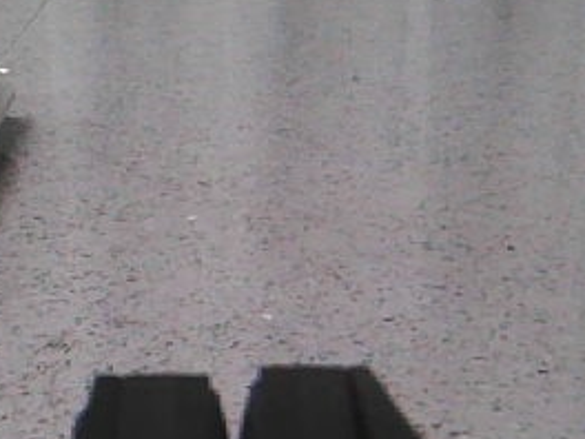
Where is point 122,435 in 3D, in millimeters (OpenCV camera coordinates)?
(-15, 19, 98)

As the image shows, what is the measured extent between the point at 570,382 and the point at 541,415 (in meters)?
0.021

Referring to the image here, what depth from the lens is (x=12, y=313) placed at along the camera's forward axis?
347 millimetres

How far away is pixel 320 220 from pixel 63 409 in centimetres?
15.0

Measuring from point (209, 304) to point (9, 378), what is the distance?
0.238 feet

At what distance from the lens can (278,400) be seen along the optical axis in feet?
0.349

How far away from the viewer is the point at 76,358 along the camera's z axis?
0.326 metres

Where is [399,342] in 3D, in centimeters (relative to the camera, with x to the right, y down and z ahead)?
(3.3, 3.8, 34.2)

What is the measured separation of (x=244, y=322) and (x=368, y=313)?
0.040 metres

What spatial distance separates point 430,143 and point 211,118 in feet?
0.345

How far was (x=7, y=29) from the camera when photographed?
2.193 feet

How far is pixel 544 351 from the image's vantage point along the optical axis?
1.119 feet

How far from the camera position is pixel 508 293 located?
0.373 m

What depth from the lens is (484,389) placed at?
0.321m

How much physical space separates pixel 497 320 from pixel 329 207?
0.322 feet

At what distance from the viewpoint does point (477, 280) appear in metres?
0.380

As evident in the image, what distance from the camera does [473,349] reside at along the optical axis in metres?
0.340

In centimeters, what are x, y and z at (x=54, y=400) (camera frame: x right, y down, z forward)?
(-6.7, 5.1, 30.5)
